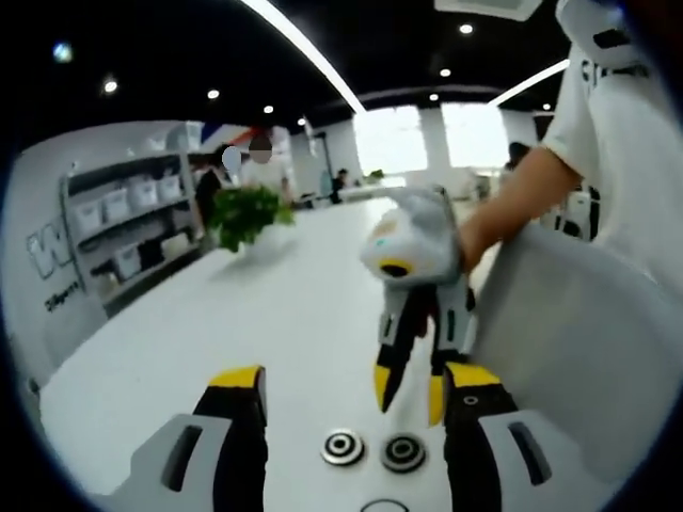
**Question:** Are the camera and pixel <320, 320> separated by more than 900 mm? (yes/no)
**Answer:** no

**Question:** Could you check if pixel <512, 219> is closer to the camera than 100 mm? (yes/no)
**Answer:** no

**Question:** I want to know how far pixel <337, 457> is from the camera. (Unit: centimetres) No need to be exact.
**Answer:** 16 cm

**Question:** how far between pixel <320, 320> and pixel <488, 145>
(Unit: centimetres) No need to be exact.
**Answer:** 551 cm

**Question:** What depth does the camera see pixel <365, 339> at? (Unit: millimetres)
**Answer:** 345 mm

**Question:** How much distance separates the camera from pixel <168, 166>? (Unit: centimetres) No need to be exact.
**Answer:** 187 cm

